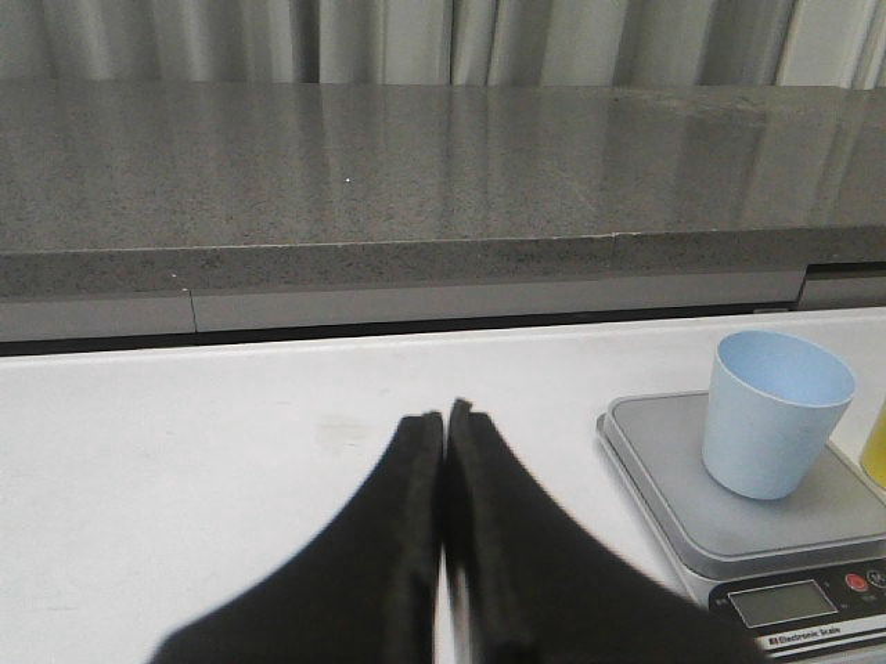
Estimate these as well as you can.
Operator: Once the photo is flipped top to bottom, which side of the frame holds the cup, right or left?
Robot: Right.
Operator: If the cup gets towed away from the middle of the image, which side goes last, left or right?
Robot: Left.
